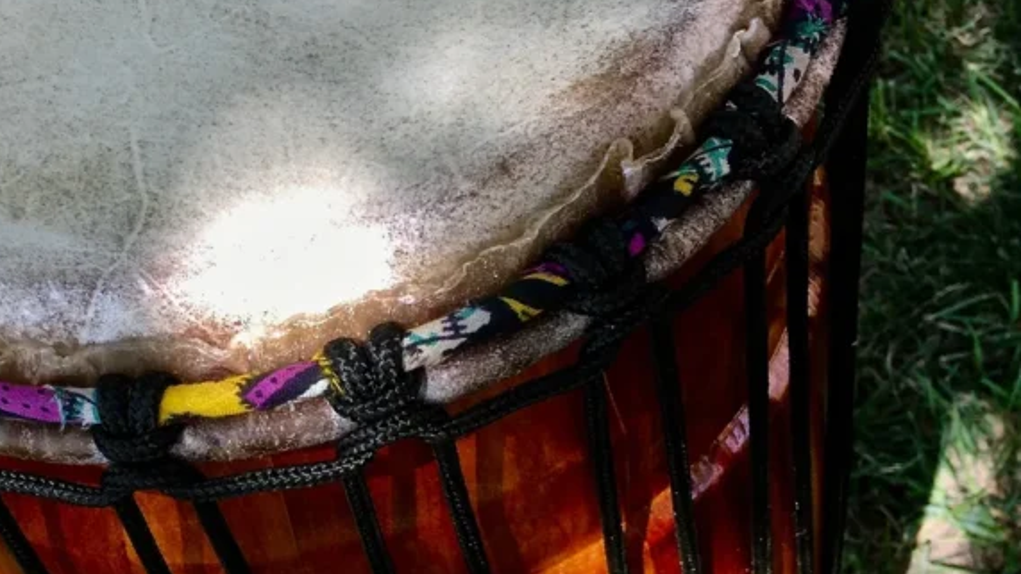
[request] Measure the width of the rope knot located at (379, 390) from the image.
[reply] 1.0 inches
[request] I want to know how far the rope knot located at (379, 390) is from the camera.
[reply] 27.8 inches
